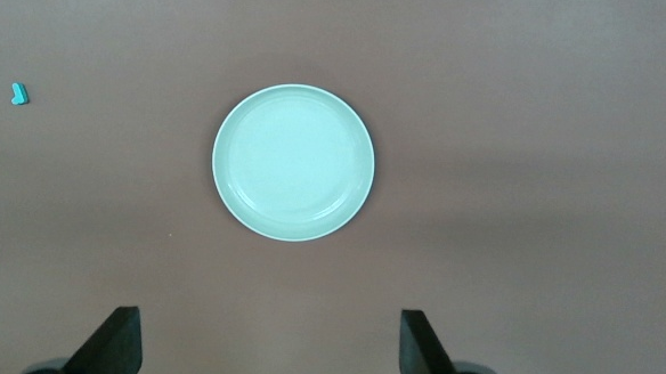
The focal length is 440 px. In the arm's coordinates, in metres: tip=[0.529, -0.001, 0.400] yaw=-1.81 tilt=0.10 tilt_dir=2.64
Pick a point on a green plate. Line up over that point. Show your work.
Green plate: at (292, 152)
Going straight down, the gripper lands at: (300, 139)
Error right in the image ≈ -0.011 m
Error up in the image ≈ -0.016 m
Image right, in the arm's axes = (cos(yaw), sin(yaw)) = (cos(-1.81), sin(-1.81)) = (-0.237, -0.972)
Image up, in the arm's axes = (-sin(yaw), cos(yaw)) = (0.972, -0.237)
Move = error right × image right + error up × image up = -0.011 × (-0.237, -0.972) + (-0.016) × (0.972, -0.237) = (-0.013, 0.014) m
New position = tip + move = (0.529, -0.001) + (-0.013, 0.014) = (0.516, 0.013) m
Distance to move = √((-0.013)² + 0.014²) = 0.019 m
Lined up already (within 0.02 m)? 0.019 < 0.02, so yes
